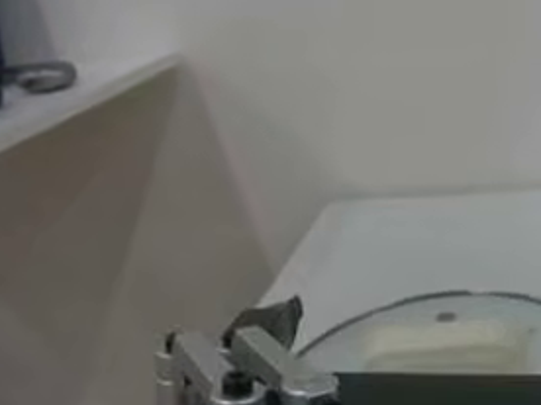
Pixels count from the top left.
> How far is the surface at x=514, y=300 from me, looking through this camera in mm?
515
> how far the surface at x=122, y=259 from the surface at x=469, y=151
Give it in mm.
515
> Depth of the surface at x=469, y=151 from the viewer in mm?
714
